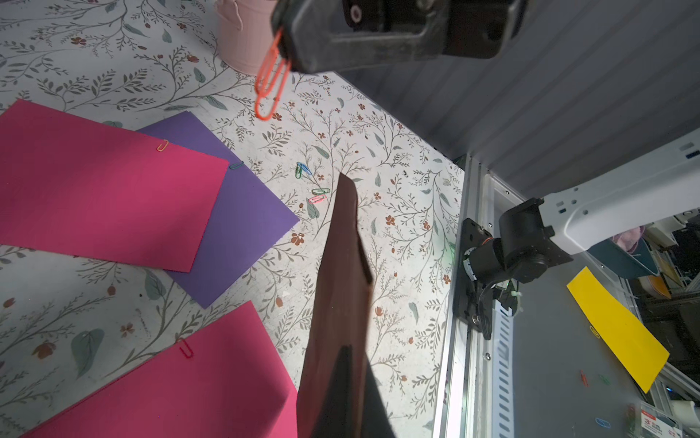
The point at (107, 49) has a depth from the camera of 334 millimeters.
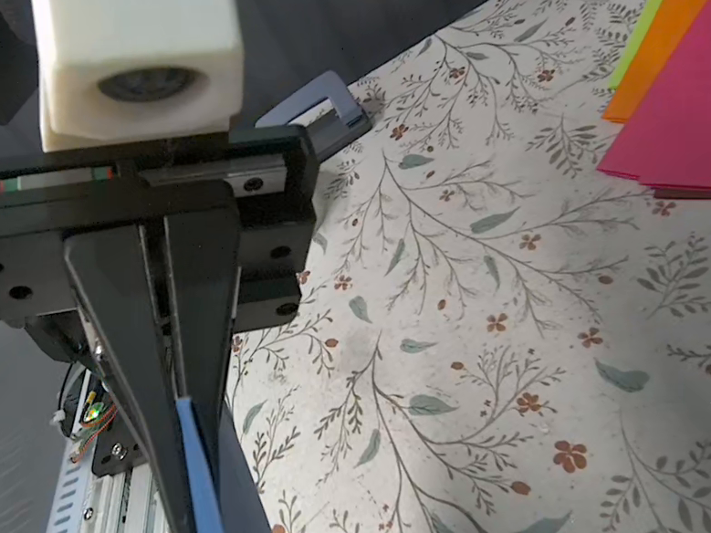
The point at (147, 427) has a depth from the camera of 141 millimeters.
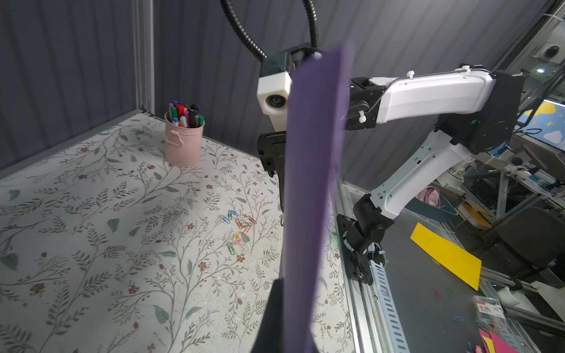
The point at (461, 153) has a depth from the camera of 377 millimeters.
